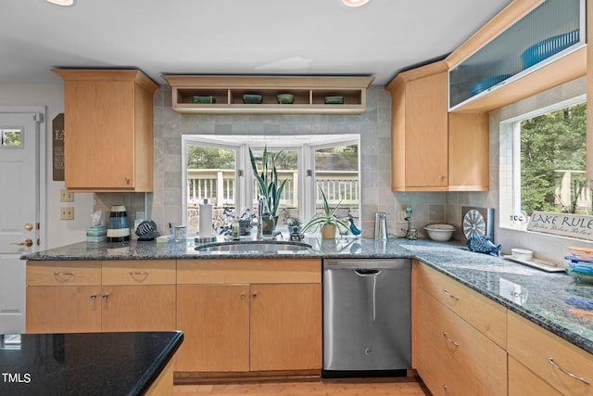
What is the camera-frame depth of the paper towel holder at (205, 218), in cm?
268.0
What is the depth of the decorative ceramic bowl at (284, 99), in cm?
265.8
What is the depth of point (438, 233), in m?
2.682
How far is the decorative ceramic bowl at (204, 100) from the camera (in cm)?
263.5
